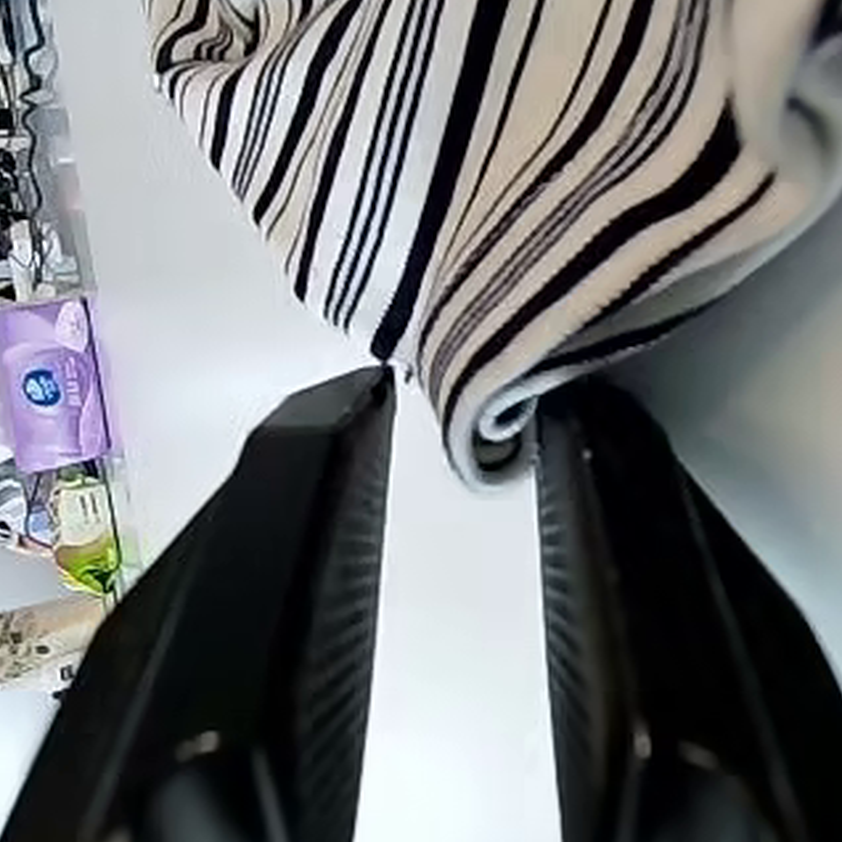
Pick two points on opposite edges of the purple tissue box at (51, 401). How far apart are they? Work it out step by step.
Actual span ≈ 13.7 cm
Edge pixels: (35, 303), (63, 465)
Span in pixels = √((63 - 35)² + (465 - 303)²) = 164 px
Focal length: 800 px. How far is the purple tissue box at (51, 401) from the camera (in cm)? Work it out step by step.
Depth = focal length × actual span / span in pixels = 800 × 13.7 / 164 = 66.8 cm
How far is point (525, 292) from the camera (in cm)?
8.2
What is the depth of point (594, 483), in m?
0.07
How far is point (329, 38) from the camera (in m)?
0.14
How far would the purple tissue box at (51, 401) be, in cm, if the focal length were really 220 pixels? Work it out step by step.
Depth = focal length × actual span / span in pixels = 220 × 13.7 / 164 = 18.4 cm
